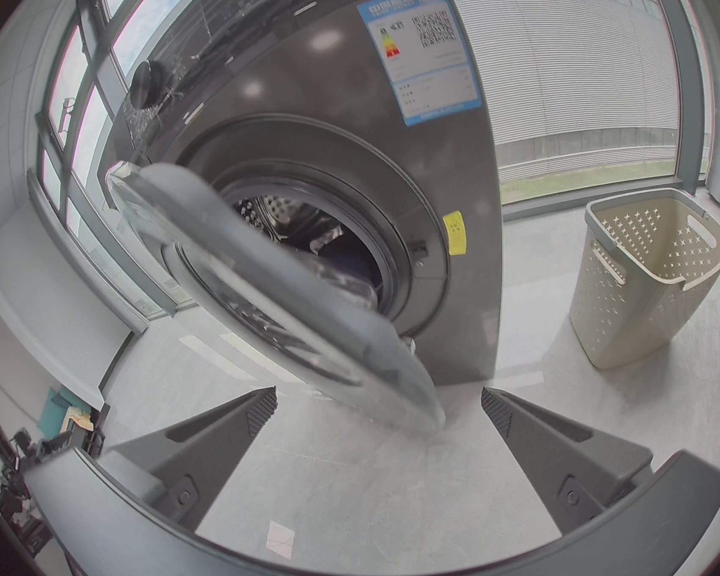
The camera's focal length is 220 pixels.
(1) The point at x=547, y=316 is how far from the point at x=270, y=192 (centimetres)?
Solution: 74.9 centimetres
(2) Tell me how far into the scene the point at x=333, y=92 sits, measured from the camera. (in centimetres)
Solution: 14.2 centimetres
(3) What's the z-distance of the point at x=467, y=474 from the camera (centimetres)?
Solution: 37.6 centimetres
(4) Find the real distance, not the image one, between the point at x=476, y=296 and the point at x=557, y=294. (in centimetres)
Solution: 53.8 centimetres
